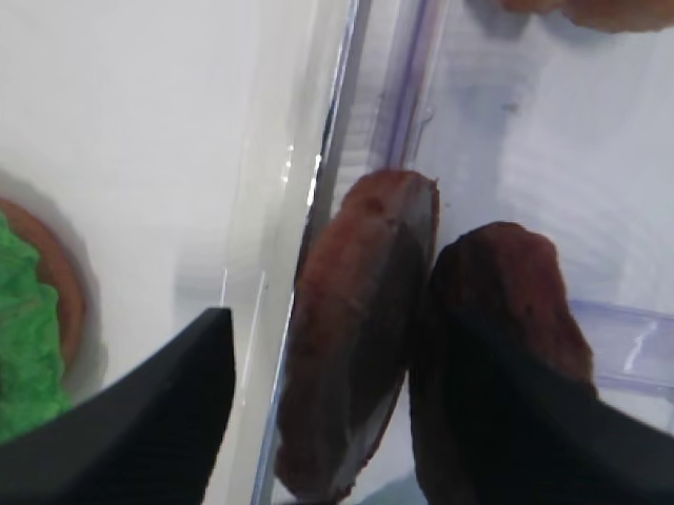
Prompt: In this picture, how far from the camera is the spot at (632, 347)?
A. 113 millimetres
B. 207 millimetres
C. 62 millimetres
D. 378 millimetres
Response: B. 207 millimetres

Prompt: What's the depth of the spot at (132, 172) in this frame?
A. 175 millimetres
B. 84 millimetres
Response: A. 175 millimetres

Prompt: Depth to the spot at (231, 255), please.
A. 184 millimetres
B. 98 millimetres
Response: A. 184 millimetres

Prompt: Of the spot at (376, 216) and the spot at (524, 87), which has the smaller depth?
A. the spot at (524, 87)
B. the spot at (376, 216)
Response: B. the spot at (376, 216)

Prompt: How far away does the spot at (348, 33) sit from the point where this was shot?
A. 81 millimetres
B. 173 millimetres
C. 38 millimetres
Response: B. 173 millimetres

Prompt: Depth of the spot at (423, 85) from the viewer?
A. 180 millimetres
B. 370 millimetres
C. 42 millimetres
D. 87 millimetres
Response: A. 180 millimetres

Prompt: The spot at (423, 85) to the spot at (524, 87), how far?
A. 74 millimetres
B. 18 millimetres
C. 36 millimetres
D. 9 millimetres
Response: C. 36 millimetres

